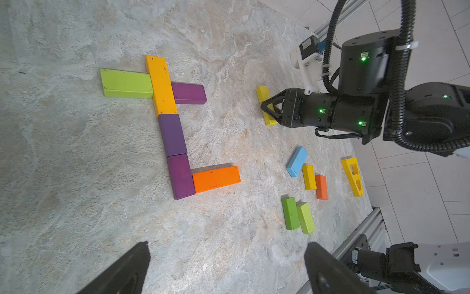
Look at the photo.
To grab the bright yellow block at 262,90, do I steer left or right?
Right.
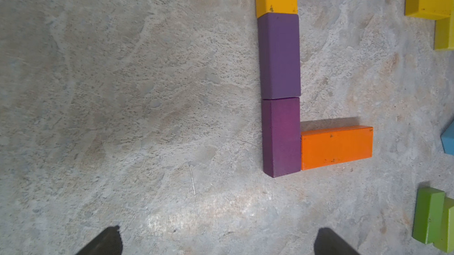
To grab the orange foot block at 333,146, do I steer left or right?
Right.
